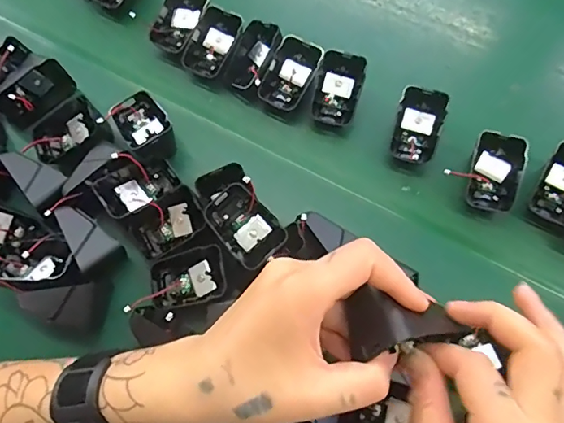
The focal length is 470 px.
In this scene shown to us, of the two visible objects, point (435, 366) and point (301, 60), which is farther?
point (301, 60)

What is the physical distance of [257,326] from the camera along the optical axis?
0.228 metres

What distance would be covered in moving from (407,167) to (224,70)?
208 millimetres

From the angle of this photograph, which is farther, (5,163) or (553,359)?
(5,163)

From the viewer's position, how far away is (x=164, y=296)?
15.69 inches

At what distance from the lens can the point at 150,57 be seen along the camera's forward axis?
1.677 feet

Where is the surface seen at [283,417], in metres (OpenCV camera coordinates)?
(0.001, 0.101, 0.229)

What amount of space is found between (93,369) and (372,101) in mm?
360

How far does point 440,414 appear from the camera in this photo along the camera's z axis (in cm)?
23.2

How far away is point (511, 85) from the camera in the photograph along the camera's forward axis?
48.5 cm

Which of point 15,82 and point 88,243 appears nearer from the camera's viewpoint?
point 88,243

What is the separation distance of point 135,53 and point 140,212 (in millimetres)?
212

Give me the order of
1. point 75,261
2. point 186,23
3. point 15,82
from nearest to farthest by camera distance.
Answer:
1. point 75,261
2. point 15,82
3. point 186,23

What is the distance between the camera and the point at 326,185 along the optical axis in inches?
17.33

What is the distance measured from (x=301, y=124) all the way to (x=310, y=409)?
1.010 feet

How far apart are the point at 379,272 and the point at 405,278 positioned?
0.015 m

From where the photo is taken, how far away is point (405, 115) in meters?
0.445

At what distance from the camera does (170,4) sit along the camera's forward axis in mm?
493

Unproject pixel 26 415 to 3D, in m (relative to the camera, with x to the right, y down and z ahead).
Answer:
(-0.152, 0.121, 0.278)

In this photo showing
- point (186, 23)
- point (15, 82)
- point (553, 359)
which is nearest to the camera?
point (553, 359)

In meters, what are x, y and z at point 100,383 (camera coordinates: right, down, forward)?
(-0.103, 0.097, 0.265)

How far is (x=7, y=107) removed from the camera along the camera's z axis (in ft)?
1.514

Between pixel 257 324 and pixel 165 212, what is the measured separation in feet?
0.705
